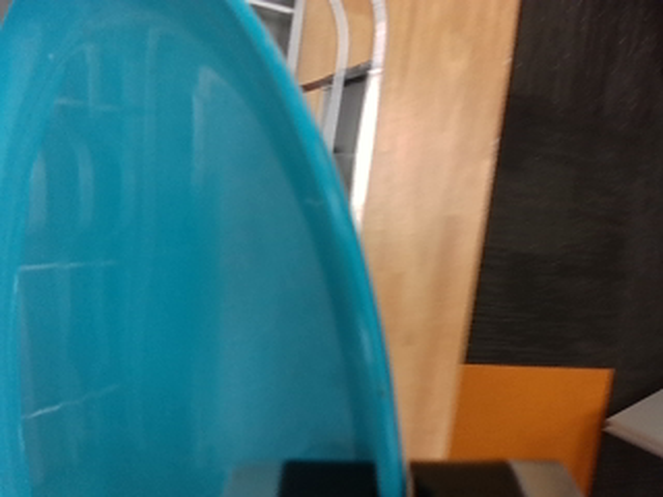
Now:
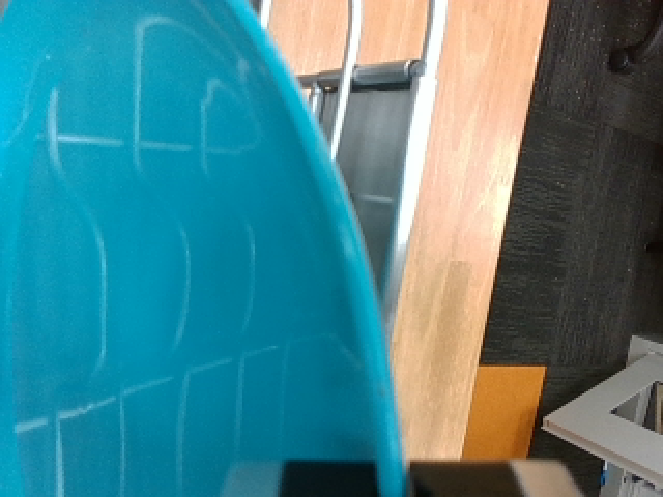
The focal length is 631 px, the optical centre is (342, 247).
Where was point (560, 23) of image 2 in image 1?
[608, 38]
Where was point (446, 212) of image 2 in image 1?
[439, 178]
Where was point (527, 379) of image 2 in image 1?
[592, 382]
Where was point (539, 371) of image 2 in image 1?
[604, 374]
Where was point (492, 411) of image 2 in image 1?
[556, 411]
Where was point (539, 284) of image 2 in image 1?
[600, 288]
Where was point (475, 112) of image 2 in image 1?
[459, 104]
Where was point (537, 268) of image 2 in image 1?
[597, 272]
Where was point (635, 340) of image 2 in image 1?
out of view
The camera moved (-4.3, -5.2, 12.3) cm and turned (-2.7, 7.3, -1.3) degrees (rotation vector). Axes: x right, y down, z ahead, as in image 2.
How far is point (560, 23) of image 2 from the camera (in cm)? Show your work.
Match in image 1: (608, 38)
Lens distortion: small
Without the rotation = (608, 38) rotated by (2.7, -7.3, 1.3) degrees = (526, 20)
Parallax in x = 526 - 560 = -34 px
Pixels from centre = 526 - 342 = 184 px
Depth = (focal length * move right - pixels from centre * move ahead) / parallax = (631 * (-4.3) - 184 * 12.3) / (-34) = (-2713.3 - 2263.2) / (-34) = -4976.5 / (-34) = 146.4 cm
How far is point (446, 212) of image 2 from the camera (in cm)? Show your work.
Match in image 1: (439, 178)
Lens distortion: small
Without the rotation = (439, 178) rotated by (2.7, -7.3, 1.3) degrees = (360, 150)
Parallax in x = 360 - 446 = -86 px
Pixels from centre = 360 - 342 = 18 px
Depth = (focal length * move right - pixels from centre * move ahead) / parallax = (631 * (-4.3) - 18 * 12.3) / (-86) = (-2713.3 - 221.4) / (-86) = -2934.7 / (-86) = 34.1 cm
